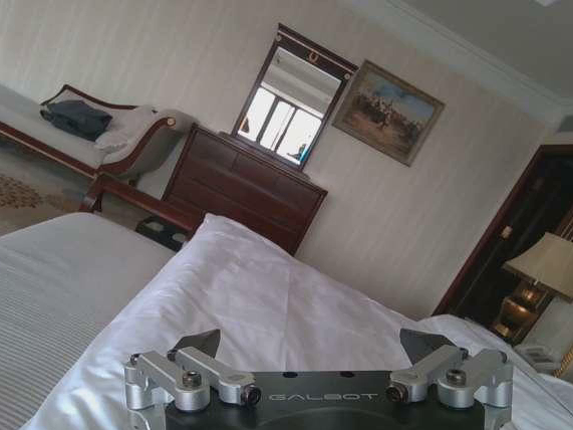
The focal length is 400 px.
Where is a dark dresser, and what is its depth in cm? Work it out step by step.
Location: (222, 176)
Edge pixels: (178, 160), (313, 217)
Apparent size = √((313 − 178)² + (217 − 160)²) = 147 px
Actual size ≈ 113.9 cm
Depth = focal length × actual size ÷ apparent size = 400 × 113.9 ÷ 147 = 309.9 cm
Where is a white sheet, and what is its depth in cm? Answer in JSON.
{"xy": [284, 316], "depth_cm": 103.8}
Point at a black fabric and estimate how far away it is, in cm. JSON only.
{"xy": [74, 118], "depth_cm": 283.8}
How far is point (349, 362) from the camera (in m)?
1.01
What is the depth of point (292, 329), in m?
1.00
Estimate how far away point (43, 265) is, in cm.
105.0
